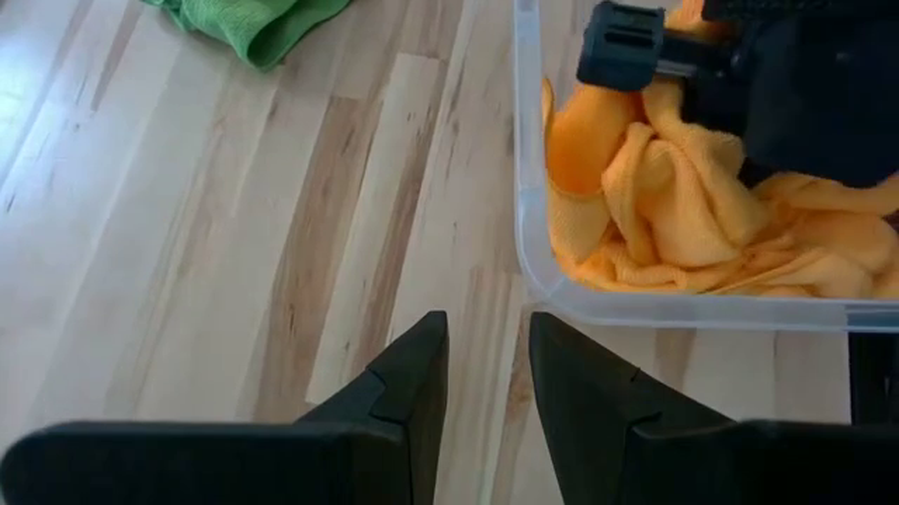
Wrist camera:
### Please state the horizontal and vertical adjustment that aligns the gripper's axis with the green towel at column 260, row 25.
15.5 centimetres to the left; 10.3 centimetres up

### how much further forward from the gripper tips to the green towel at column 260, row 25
about 27.9 centimetres

